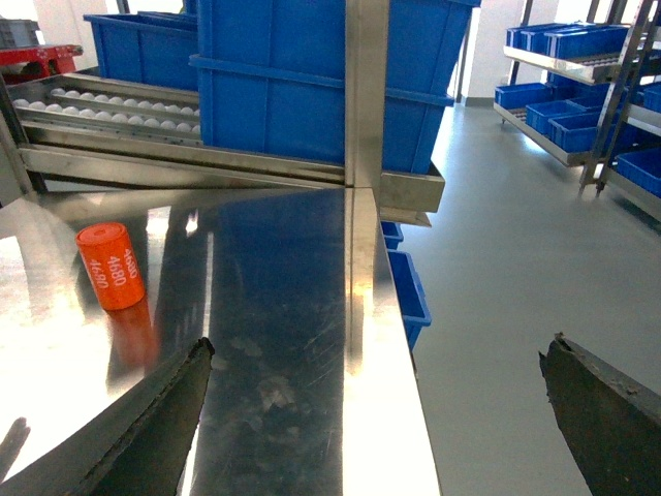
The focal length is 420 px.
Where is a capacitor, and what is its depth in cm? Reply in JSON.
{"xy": [112, 268], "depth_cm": 41.9}
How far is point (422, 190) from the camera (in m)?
0.808
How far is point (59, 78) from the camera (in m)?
1.087
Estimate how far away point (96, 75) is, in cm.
120.2
